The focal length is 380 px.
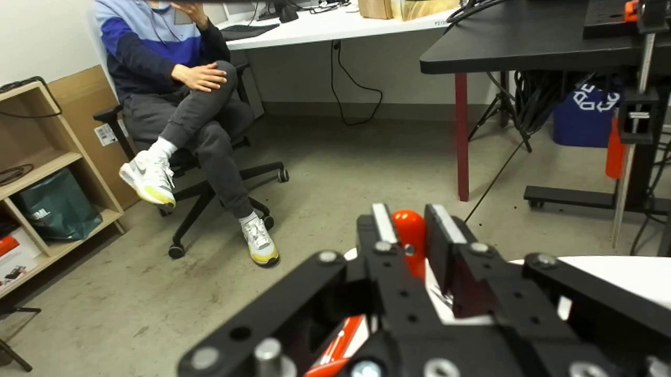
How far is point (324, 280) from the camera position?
110 mm

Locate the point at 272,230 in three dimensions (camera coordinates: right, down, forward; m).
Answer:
(-0.289, 0.195, 1.792)

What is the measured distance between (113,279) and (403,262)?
1919mm

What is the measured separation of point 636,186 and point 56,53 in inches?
100.47

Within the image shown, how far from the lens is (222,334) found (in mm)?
89

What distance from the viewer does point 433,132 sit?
2.29 m

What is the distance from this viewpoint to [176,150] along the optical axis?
145.0 centimetres

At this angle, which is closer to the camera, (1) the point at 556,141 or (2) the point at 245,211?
(2) the point at 245,211

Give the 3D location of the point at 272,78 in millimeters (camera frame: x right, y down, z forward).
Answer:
(-477, -842, 2932)

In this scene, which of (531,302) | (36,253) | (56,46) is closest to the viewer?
(531,302)

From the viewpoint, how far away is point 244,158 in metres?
2.60

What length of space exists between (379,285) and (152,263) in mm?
1867

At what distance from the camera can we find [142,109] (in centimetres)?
155.1

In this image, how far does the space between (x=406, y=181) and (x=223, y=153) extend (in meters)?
0.89

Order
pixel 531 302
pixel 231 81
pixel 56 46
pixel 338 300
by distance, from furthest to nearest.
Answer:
pixel 56 46
pixel 231 81
pixel 338 300
pixel 531 302

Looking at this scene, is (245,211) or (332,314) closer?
(332,314)

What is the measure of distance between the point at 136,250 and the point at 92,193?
411mm

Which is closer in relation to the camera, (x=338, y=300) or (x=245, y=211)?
(x=338, y=300)

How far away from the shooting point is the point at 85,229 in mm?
1827

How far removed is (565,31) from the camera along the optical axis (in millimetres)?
414

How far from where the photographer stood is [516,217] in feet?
5.06

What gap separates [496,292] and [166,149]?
1371mm

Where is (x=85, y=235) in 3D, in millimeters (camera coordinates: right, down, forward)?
(-1177, 225, 1818)
